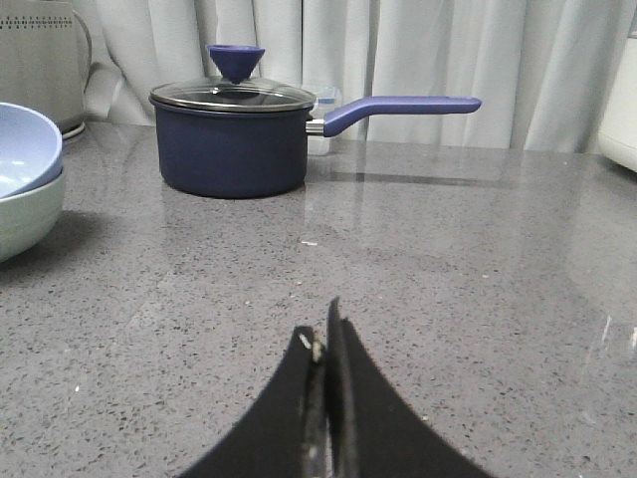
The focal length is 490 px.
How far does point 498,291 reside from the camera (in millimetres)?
339

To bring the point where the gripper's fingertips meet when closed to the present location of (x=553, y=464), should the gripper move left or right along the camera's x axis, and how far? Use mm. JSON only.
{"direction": "right", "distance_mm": 96}

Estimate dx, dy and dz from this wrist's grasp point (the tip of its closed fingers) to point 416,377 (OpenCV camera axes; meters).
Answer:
(0.049, 0.045, 0.134)

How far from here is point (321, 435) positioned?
0.090m

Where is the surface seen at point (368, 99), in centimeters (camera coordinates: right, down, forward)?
(5.5, -13.2, 50.7)

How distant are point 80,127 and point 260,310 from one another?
523 mm

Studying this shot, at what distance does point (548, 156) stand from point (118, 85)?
2.193 feet

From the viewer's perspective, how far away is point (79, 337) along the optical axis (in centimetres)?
26.9

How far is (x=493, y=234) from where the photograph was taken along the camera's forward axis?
432 mm

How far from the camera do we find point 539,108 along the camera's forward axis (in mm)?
716

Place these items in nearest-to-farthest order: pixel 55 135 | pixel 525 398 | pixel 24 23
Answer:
pixel 525 398 → pixel 55 135 → pixel 24 23

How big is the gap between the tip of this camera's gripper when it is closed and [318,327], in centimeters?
17.3

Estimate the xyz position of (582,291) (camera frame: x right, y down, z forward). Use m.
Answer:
(0.187, 0.044, 0.345)

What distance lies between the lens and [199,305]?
0.994 ft

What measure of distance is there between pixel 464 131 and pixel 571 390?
0.553 meters

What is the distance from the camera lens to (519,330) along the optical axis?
0.971 ft

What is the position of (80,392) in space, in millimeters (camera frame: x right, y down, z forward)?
(-109, 77, 230)

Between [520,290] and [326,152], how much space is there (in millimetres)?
387

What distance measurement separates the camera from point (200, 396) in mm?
231

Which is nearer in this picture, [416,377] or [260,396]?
[260,396]

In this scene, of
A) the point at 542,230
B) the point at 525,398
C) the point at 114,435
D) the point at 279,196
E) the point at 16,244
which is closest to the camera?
the point at 114,435

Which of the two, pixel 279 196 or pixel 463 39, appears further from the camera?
pixel 463 39

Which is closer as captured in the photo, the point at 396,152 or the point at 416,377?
the point at 416,377

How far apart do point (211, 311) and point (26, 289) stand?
12.1 centimetres

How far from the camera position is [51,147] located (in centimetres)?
36.3

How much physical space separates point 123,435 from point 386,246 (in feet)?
0.807

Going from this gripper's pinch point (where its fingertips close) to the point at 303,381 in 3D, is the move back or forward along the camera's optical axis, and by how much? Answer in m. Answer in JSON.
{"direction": "back", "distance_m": 0.031}
